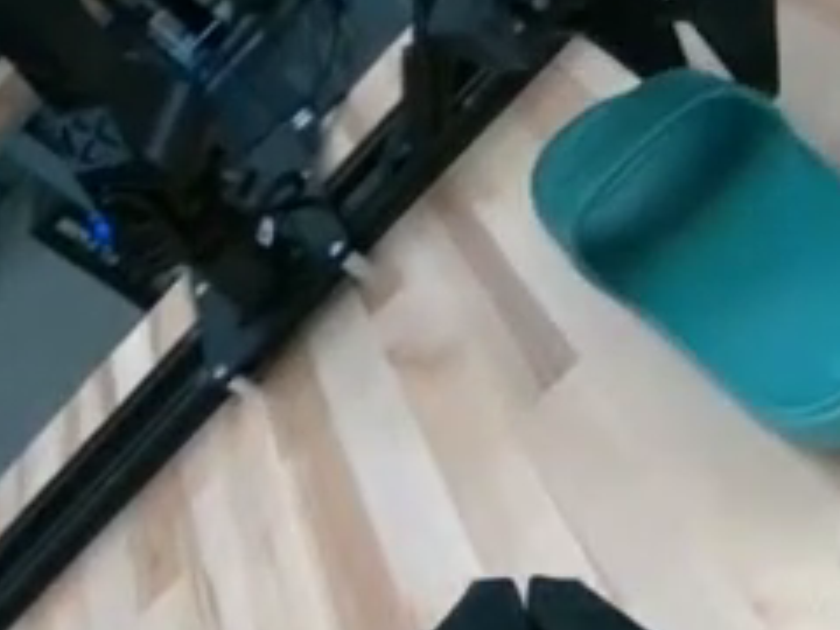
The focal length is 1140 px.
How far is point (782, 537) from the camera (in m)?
0.396
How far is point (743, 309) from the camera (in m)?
0.433
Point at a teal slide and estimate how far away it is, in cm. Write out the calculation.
Position in the image: (708, 222)
Endpoints: (677, 341), (834, 172)
Span in pixels = sqrt((834 - 677)^2 + (341 - 172)^2) = 231 px
True span: about 8.8 cm
Depth = focal length * true span / span in pixels = 1140 * 8.8 / 231 = 43.4 cm
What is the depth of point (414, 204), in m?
0.691
